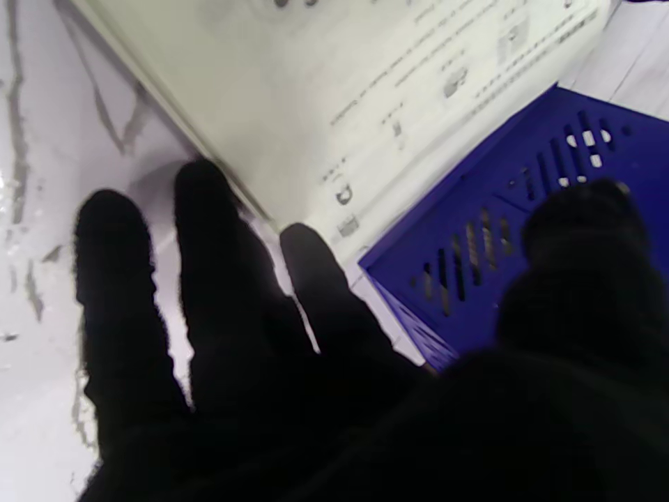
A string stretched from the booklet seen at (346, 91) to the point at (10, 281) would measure 12.8cm.
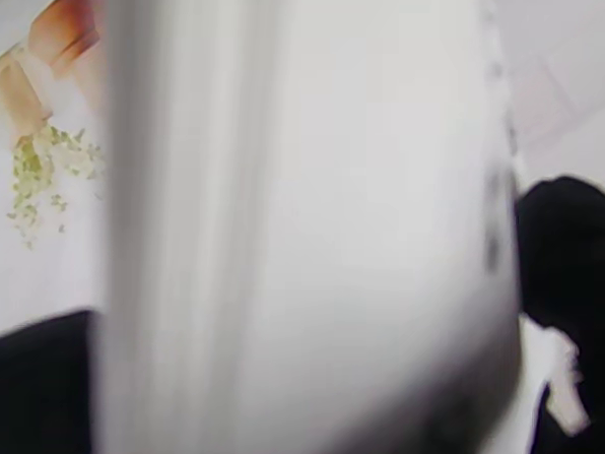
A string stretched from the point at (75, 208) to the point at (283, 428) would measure 47.9cm.
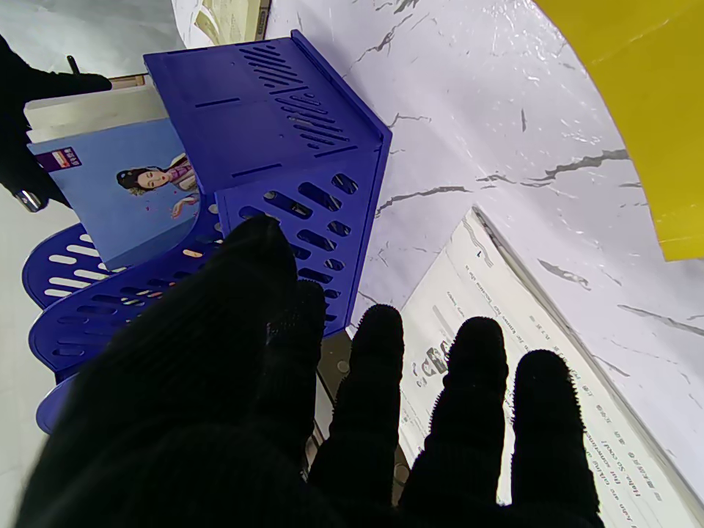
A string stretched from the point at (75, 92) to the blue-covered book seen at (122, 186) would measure 9.2cm.
